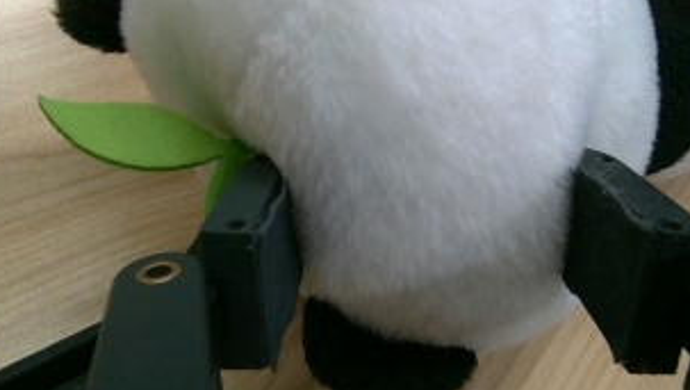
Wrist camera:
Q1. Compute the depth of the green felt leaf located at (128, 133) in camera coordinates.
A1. Relative to the camera, the green felt leaf located at (128, 133) sits at a depth of 10.2 centimetres.

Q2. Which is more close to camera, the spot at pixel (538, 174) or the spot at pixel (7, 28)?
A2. Of the spot at pixel (538, 174) and the spot at pixel (7, 28), the shallower in depth is the spot at pixel (538, 174).

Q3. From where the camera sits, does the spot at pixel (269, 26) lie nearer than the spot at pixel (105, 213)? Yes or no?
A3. yes

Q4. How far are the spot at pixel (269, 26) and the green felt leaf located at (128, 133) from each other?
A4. The straight-line distance between the spot at pixel (269, 26) and the green felt leaf located at (128, 133) is 4.0 centimetres.

